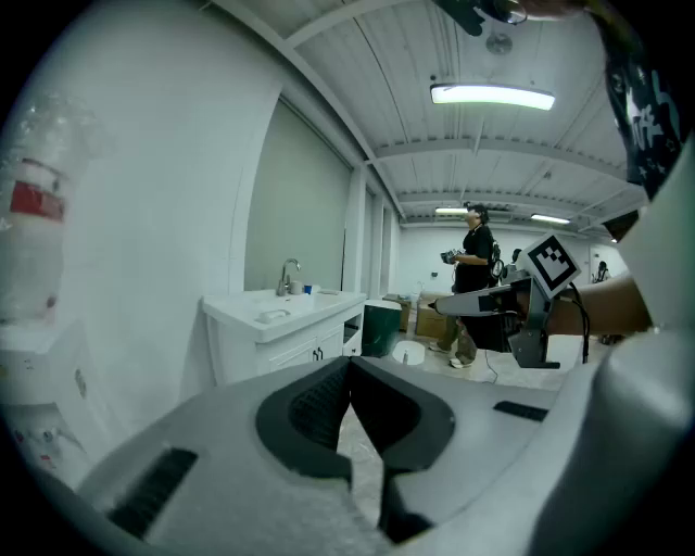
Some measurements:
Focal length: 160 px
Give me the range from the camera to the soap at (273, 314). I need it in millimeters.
605 mm
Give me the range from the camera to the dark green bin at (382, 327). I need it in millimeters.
1720 mm
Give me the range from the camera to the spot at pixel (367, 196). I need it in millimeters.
2875 mm
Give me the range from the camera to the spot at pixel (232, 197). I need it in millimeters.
758 mm
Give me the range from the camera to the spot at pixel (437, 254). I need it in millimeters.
4204 mm
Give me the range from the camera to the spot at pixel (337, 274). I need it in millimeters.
2150 mm
